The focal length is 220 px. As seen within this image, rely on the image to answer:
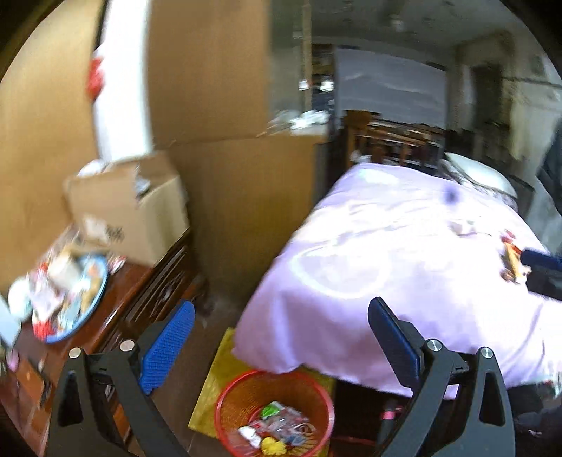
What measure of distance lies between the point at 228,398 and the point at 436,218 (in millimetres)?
654

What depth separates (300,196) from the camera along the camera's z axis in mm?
587

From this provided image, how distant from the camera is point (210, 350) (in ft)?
2.40

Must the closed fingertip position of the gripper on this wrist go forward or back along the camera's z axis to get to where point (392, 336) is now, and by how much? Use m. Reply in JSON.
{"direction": "back", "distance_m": 0.050}

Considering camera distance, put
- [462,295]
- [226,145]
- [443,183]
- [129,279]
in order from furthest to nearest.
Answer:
1. [443,183]
2. [226,145]
3. [129,279]
4. [462,295]

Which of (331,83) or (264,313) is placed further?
(331,83)

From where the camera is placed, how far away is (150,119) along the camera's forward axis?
0.53m

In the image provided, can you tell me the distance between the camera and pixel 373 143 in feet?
4.05

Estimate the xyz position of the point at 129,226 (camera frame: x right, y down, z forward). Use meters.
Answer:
(-0.383, -0.031, 0.443)

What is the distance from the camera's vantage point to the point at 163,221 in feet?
1.70

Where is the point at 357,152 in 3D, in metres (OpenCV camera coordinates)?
(0.543, -0.621, 1.409)

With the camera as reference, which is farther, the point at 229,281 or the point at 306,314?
the point at 229,281

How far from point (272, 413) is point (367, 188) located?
26.71 inches

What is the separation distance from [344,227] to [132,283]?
1.743 feet

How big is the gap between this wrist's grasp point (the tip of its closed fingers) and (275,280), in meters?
0.23

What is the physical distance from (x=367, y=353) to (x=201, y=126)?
0.66 m

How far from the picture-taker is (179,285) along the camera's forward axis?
641 mm

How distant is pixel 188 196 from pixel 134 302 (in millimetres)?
379

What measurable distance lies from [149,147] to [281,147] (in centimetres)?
45.7

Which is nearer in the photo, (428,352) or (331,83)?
(428,352)

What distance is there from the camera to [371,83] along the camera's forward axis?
252.0 cm

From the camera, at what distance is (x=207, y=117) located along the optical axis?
0.51m

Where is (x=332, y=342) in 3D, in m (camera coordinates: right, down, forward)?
(0.080, 0.164, 0.307)

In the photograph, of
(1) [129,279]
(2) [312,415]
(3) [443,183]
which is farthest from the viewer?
(3) [443,183]

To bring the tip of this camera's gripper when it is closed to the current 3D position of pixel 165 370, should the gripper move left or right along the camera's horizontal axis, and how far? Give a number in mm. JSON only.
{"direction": "left", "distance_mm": 51}

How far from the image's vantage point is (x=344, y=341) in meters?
0.30

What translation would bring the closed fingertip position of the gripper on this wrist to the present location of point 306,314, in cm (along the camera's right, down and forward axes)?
(3.8, 8.3, 19.0)
